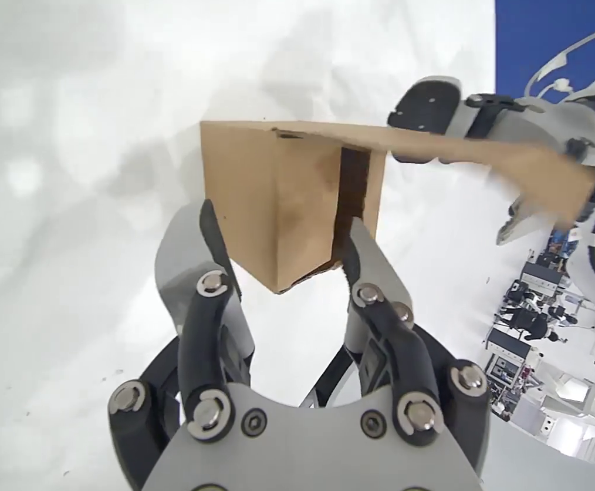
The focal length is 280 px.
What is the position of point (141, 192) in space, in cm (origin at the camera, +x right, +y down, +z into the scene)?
(-8.9, -3.0, 16.0)

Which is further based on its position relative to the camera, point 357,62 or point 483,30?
point 483,30

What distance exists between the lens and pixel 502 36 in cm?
36.2

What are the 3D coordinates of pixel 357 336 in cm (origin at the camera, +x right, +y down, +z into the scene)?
(1.9, 3.0, 9.2)

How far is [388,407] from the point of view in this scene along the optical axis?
0.203 ft

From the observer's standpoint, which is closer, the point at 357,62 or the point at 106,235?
the point at 106,235

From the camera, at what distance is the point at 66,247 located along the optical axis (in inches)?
5.81

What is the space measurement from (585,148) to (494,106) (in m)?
0.056

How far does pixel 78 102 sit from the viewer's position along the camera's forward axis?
128 millimetres

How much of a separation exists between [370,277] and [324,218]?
60 millimetres

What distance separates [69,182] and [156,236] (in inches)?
2.05

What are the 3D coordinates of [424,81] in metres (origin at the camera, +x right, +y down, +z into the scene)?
(0.080, -0.104, 0.165)

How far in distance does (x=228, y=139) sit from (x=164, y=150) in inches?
1.67

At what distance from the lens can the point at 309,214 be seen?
0.145 metres

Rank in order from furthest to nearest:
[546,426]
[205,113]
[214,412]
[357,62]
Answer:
[546,426] → [357,62] → [205,113] → [214,412]

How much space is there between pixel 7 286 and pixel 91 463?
5.88 inches

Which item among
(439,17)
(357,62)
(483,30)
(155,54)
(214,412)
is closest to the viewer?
(214,412)

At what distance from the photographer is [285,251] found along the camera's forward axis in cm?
14.2

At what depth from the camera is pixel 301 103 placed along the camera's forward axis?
0.206m

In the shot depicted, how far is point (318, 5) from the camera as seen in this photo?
184 mm

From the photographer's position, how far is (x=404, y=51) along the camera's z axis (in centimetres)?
25.5

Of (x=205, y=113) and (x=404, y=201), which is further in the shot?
(x=404, y=201)

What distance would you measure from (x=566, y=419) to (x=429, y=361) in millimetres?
8459
